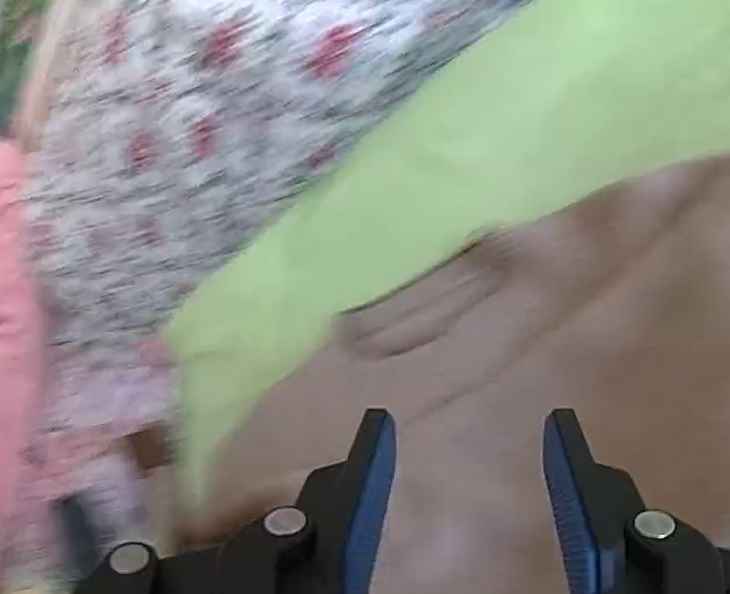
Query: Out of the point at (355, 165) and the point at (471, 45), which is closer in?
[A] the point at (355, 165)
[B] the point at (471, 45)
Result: B
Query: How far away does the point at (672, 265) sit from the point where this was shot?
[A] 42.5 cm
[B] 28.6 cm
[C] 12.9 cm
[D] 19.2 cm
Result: D
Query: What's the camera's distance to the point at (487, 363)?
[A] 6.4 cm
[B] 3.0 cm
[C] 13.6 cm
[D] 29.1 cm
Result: D
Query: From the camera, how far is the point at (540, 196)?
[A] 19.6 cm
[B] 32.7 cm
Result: B
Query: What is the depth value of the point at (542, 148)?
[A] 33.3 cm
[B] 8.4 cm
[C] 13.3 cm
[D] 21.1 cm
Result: A
